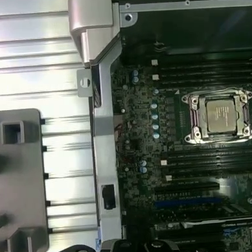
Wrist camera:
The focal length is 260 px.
Question: Say whether the surface at <46, 219> is located less than 86 centimetres from the camera that shot this.
A: Yes
B: No
Answer: A

Question: Length of the straight line joining the processor socket at <219, 116> and the surface at <210, 74>?
A: 6 centimetres
B: 1 centimetre
C: 3 centimetres
D: 13 centimetres
Answer: A

Question: Camera distance of the processor socket at <219, 116>?
A: 36 centimetres
B: 77 centimetres
Answer: A

